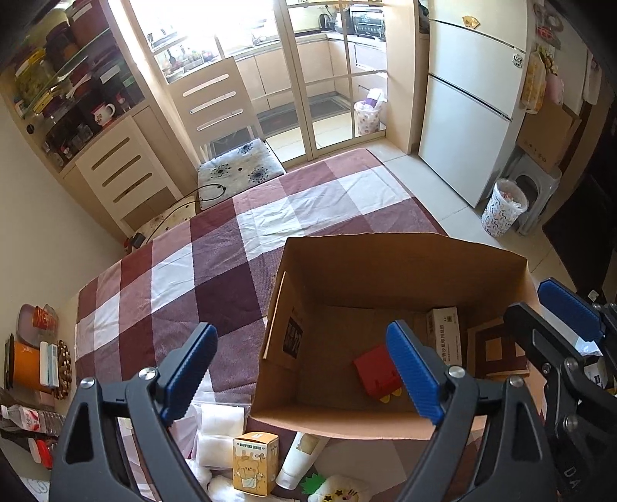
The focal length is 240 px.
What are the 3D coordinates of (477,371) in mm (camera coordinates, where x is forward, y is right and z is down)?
(211, 219, 141)

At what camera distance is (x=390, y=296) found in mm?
280

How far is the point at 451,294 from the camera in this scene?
25.4 cm

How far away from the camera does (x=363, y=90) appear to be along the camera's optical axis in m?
1.414

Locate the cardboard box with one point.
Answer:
(400,263)

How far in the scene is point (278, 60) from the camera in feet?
3.692

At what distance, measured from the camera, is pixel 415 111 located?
118.7 centimetres

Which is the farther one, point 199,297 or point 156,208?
point 156,208

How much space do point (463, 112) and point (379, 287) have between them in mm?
1271

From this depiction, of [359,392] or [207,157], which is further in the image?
[207,157]

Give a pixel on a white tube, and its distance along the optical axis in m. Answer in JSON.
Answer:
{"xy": [299, 460], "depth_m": 0.216}

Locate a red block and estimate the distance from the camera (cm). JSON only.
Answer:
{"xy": [375, 371], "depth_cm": 25.2}

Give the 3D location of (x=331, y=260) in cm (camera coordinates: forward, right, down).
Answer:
(23.0, 2.8, 0.2)

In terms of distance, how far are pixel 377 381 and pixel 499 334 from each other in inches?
6.23

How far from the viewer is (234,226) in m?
0.433

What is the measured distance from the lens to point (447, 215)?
1.201 meters

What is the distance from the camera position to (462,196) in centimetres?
121.3

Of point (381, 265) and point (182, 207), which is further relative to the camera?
point (182, 207)

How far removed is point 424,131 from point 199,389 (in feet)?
5.531

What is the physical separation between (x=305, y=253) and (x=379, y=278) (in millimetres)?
87

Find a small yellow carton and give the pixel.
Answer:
(255, 462)

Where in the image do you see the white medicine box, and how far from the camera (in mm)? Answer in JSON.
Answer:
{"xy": [446, 335], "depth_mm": 255}
